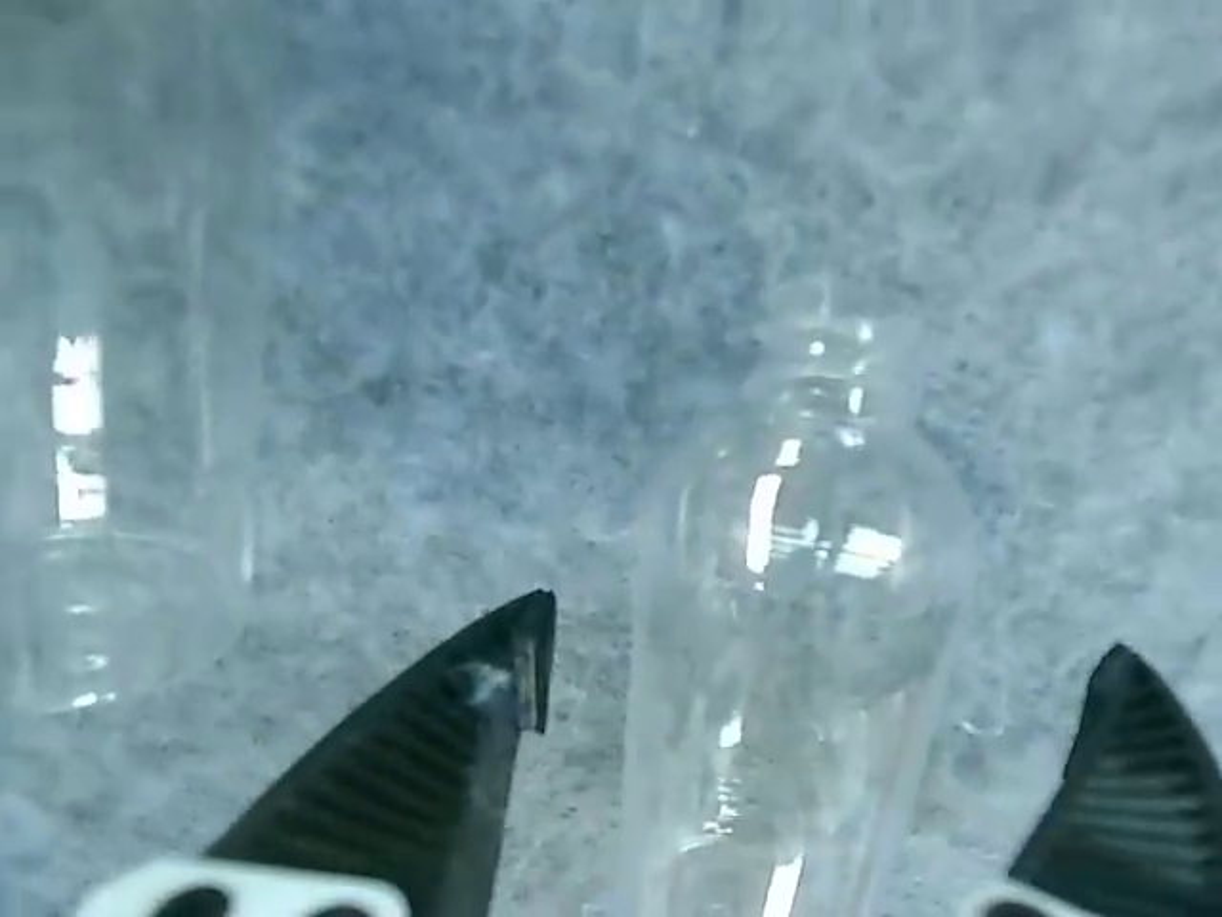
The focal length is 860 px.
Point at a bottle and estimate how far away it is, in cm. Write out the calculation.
Position in the image: (804, 577)
Edges: (634, 592), (964, 609)
Size in the image = √((964 − 634)² + (609 − 592)²) = 330 px
Physical size ≈ 5.2 cm
Depth = focal length × physical size ÷ size in the image = 860 × 5.2 ÷ 330 = 13.6 cm
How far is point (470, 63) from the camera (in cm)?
10.8
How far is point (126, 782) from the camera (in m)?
0.160
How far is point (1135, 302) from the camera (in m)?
0.117
